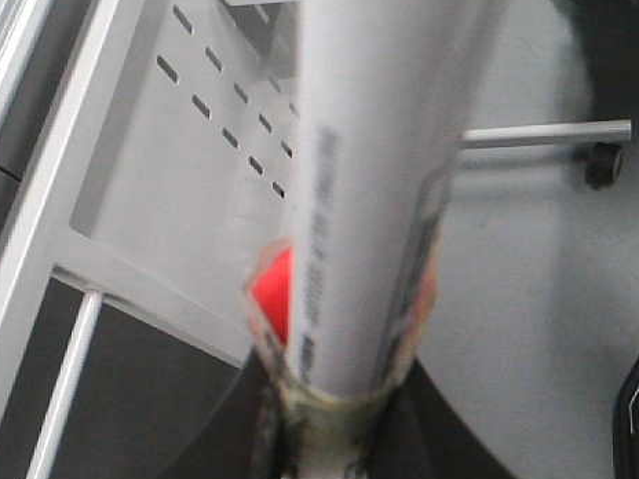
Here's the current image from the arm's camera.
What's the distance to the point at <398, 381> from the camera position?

~9.5 centimetres

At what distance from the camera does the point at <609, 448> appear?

~90.2 centimetres

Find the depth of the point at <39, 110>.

~32.7 centimetres

